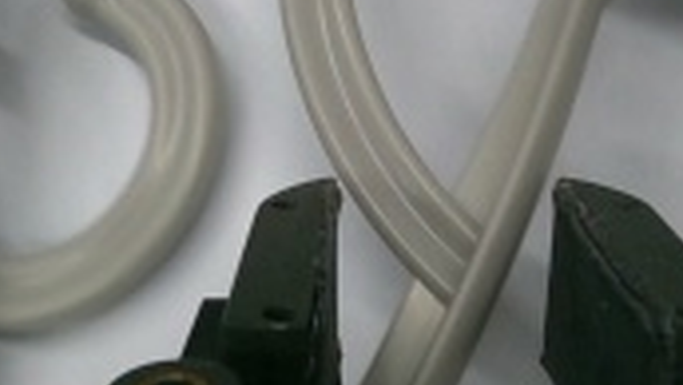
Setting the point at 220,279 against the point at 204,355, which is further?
the point at 220,279

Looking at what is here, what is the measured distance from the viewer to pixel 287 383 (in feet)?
0.237

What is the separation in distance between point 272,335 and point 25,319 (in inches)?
2.98

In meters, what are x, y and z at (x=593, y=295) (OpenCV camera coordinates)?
(0.025, 0.010, 0.083)

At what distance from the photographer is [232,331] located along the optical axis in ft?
0.236

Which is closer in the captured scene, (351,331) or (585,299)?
(585,299)

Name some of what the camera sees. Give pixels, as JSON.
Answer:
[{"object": "hanger", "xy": [466, 216]}]

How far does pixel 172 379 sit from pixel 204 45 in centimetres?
7.9

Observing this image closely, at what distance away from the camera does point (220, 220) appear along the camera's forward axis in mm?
135

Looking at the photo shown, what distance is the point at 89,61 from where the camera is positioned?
0.491ft

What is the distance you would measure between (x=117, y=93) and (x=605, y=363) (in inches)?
3.81

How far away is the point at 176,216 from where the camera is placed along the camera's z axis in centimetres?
13.3

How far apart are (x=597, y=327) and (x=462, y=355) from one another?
1.6 centimetres

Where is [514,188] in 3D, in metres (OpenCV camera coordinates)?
(0.018, 0.000, 0.091)

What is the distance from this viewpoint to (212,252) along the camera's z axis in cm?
13.3

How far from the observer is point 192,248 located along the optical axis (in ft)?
0.440

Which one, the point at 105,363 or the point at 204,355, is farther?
the point at 105,363

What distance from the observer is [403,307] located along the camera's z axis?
0.307 ft
